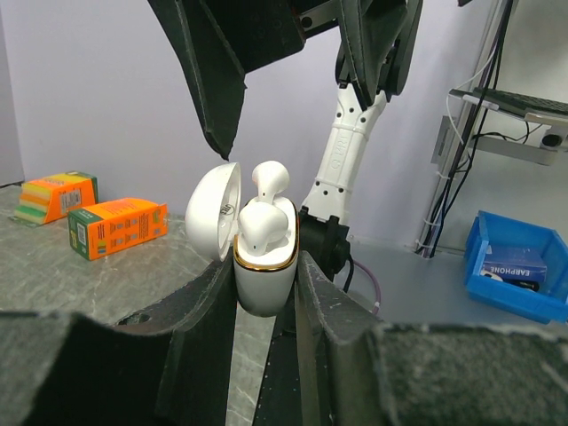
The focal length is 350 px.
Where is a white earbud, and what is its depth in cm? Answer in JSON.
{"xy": [271, 177], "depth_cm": 13.0}
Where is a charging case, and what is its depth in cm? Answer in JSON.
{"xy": [264, 277], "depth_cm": 11.3}
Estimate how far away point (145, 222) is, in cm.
65.7
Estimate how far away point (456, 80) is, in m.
0.69
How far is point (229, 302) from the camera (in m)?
0.11
